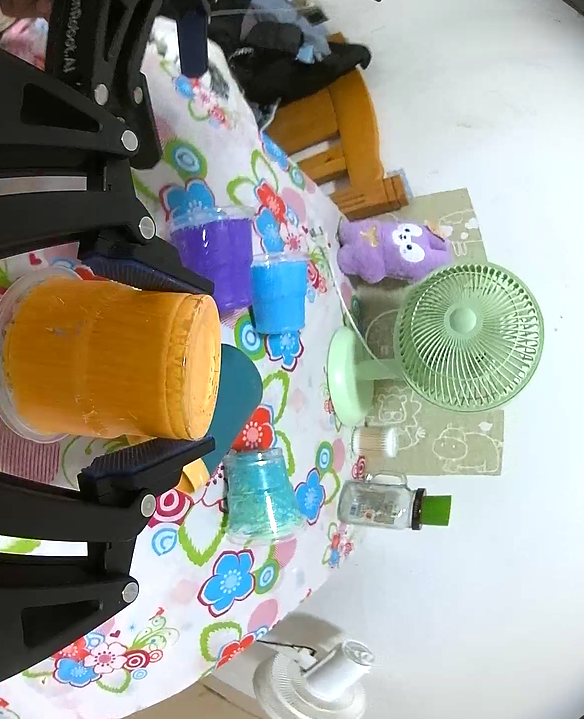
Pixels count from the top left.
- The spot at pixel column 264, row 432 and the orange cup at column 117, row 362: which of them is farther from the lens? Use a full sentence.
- Of the spot at pixel column 264, row 432 and the orange cup at column 117, row 362, the one farther from the camera is the spot at pixel column 264, row 432.
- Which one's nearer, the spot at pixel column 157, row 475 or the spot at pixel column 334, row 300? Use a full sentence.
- Of the spot at pixel column 157, row 475 and the spot at pixel column 334, row 300, the one in front from the camera's view is the spot at pixel column 157, row 475.
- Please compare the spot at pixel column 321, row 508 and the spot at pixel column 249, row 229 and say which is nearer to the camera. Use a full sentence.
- Looking at the spot at pixel column 321, row 508 and the spot at pixel column 249, row 229, the camera sits closer to the spot at pixel column 249, row 229.
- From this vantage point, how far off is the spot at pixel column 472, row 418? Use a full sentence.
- Measured from the camera, the spot at pixel column 472, row 418 is 0.502m away.
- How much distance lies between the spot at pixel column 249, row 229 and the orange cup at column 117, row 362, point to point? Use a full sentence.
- The actual distance between the spot at pixel column 249, row 229 and the orange cup at column 117, row 362 is close to 0.183m.
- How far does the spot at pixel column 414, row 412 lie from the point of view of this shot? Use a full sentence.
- In this image, the depth of the spot at pixel column 414, row 412 is roughly 0.565m.
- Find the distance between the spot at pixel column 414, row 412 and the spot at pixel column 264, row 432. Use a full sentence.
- The actual distance between the spot at pixel column 414, row 412 and the spot at pixel column 264, row 432 is close to 0.360m.
